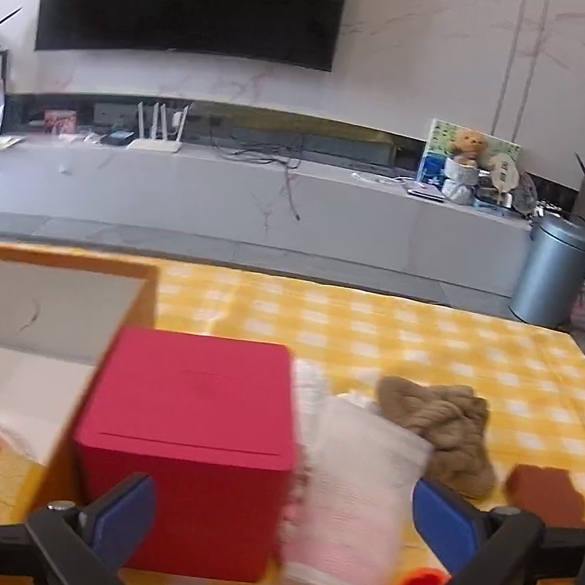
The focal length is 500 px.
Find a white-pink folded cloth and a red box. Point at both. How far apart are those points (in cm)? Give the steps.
White-pink folded cloth: at (354, 482), depth ~ 33.5 cm
Red box: at (194, 435), depth ~ 25.2 cm
Gap across the image ~ 10.4 cm
Depth gap = 33.5 - 25.2 = 8.3 cm
Straight-line distance = sqrt(gap across the image**2 + depth gap**2) = sqrt(10.4**2 + 8.3**2) = 13.3 cm
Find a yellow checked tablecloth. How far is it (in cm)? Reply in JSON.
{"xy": [427, 342], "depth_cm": 60.1}
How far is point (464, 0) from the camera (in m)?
1.393
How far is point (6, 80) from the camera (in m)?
1.606
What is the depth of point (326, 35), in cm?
145.1
